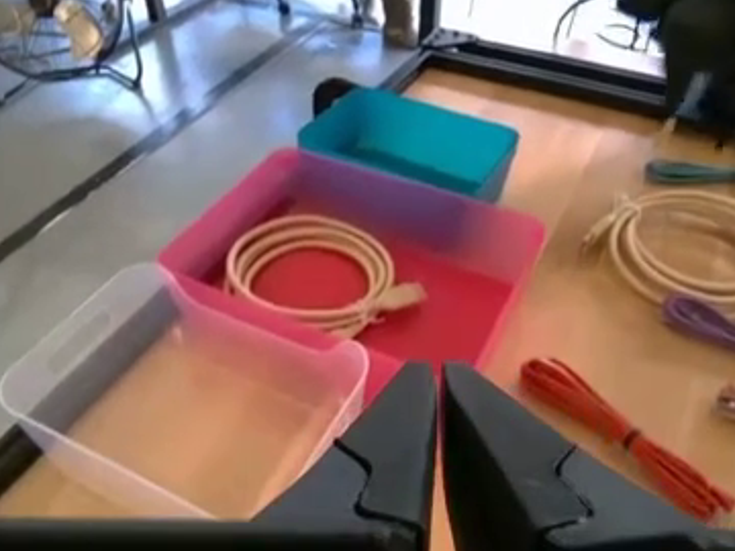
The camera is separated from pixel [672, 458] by 17.0 inches.
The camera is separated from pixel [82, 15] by 100.2 inches.
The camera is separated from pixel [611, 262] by 23.2 inches.
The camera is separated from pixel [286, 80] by 105.7 inches.
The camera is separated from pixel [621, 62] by 33.4 inches.
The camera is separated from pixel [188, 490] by 16.8 inches.
